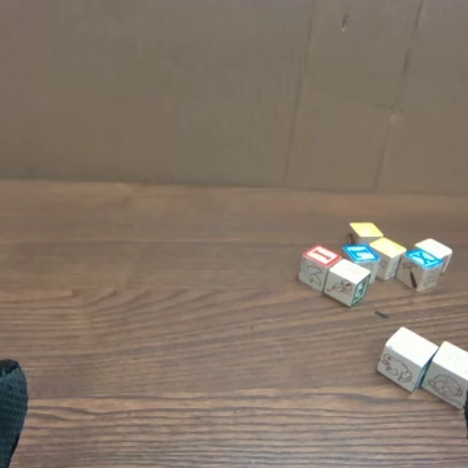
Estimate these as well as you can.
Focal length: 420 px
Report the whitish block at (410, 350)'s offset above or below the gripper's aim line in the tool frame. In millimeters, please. 143mm down
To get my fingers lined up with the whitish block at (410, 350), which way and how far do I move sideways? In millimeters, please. 128mm to the right
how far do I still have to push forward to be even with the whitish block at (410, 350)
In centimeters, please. 17.4cm
